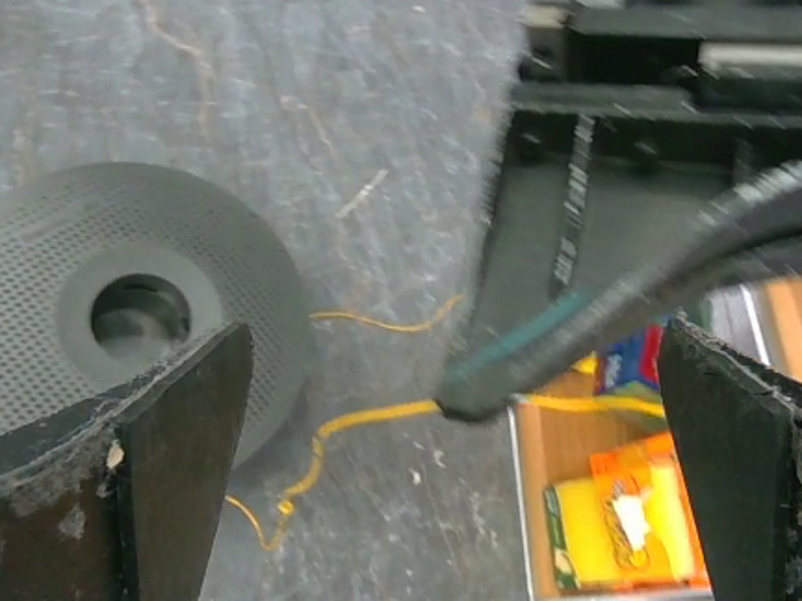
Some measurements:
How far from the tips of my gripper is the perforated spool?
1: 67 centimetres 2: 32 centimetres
2
